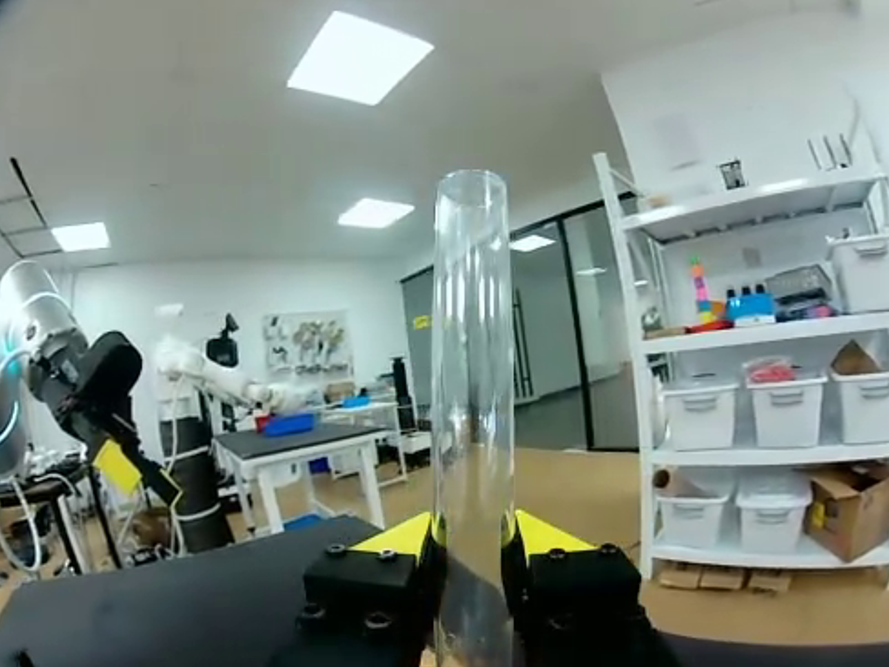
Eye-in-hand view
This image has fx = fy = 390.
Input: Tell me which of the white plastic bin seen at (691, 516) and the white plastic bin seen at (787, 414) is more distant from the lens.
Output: The white plastic bin seen at (691, 516)
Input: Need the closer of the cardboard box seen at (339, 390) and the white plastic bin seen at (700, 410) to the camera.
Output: The white plastic bin
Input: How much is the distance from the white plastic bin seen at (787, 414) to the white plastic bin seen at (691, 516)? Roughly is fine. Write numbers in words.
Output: Fifty-three centimetres
